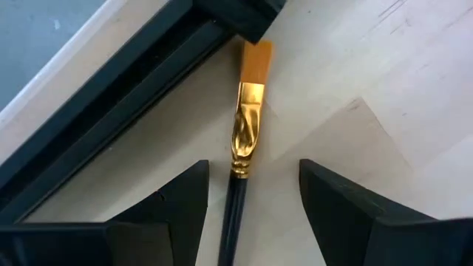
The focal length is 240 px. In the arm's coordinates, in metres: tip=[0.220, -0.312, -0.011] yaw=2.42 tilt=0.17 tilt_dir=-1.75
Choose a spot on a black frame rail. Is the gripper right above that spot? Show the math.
Black frame rail: pixel (133, 88)
Spot straight below the gripper: (258, 171)
Gap right in the image: about -0.046 m
Gap up in the image: about 0.038 m
Image right, in the arm's axes = (cos(yaw), sin(yaw)) = (cos(2.42), sin(2.42)) = (-0.751, 0.661)
Image up, in the arm's axes = (-sin(yaw), cos(yaw)) = (-0.661, -0.751)
Move = gap right * image right + gap up * image up = -0.046 * (-0.751, 0.661) + 0.038 * (-0.661, -0.751) = (0.009, -0.059) m
Target = tip + move = (0.220, -0.312) + (0.009, -0.059) = (0.229, -0.371) m
Distance to move = sqrt(0.009^2 + (-0.059)^2) = 0.060 m
Lined up (within 0.02 m)? 0.060 >= 0.02, so no
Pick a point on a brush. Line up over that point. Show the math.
Brush: pixel (247, 126)
Spot straight below the gripper: (258, 171)
Gap right in the image: about -0.005 m
Gap up in the image: about 0.022 m
Image right, in the arm's axes = (cos(yaw), sin(yaw)) = (cos(2.42), sin(2.42)) = (-0.751, 0.661)
Image up, in the arm's axes = (-sin(yaw), cos(yaw)) = (-0.661, -0.751)
Move = gap right * image right + gap up * image up = -0.005 * (-0.751, 0.661) + 0.022 * (-0.661, -0.751) = (-0.011, -0.020) m
Target = tip + move = (0.220, -0.312) + (-0.011, -0.020) = (0.209, -0.332) m
Distance to move = sqrt((-0.011)^2 + (-0.020)^2) = 0.023 m
Lined up before the move (within 0.02 m)? 0.023 >= 0.02, so no
